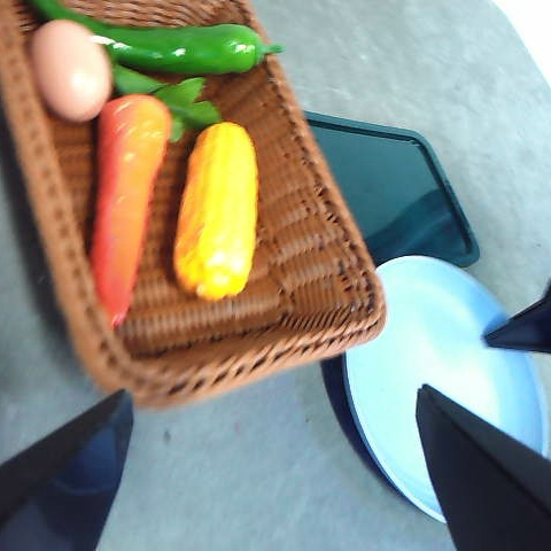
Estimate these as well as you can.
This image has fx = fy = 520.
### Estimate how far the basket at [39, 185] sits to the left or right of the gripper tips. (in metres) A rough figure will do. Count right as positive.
-0.11

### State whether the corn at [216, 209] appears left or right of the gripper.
left

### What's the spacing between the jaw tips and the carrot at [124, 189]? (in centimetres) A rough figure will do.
20

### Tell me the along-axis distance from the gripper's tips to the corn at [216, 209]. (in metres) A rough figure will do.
0.19

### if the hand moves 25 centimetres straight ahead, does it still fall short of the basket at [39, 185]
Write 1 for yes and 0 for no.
0

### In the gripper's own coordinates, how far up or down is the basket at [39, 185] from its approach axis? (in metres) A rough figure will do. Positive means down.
-0.03

